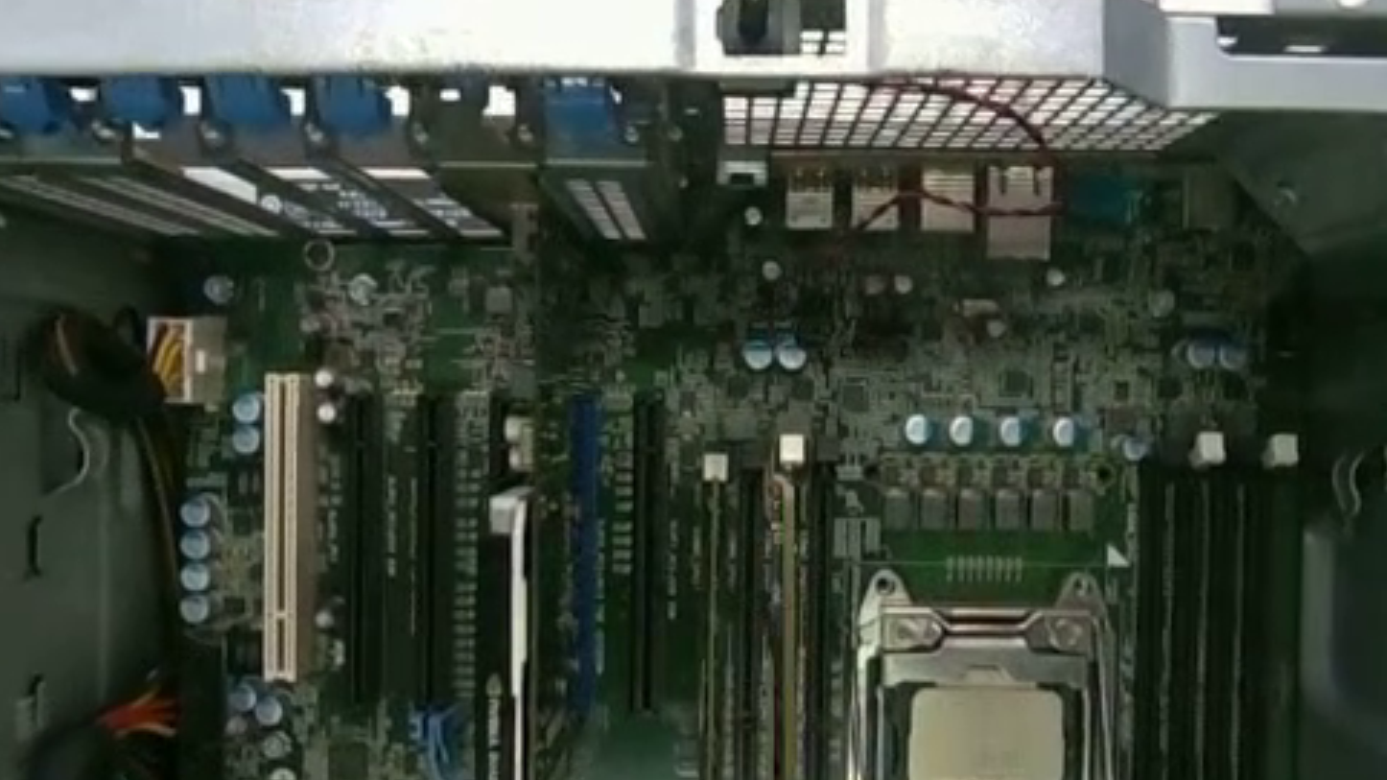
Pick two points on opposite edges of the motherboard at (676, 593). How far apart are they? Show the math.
Actual span ≈ 31.2 cm
Edges: (208, 639), (1288, 534)
Span in the image = √((1288 - 208)² + (639 - 534)²) = 1085 px
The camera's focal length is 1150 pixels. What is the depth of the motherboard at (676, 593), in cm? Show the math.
Depth = focal length · actual span / span in the image = 1150 · 31.2 / 1085 = 33.1 cm
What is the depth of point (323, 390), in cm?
32.4
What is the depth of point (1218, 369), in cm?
32.6
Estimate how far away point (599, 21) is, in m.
0.18
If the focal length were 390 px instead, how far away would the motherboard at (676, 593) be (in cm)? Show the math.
Depth = focal length · actual span / span in the image = 390 · 31.2 / 1085 = 11.2 cm
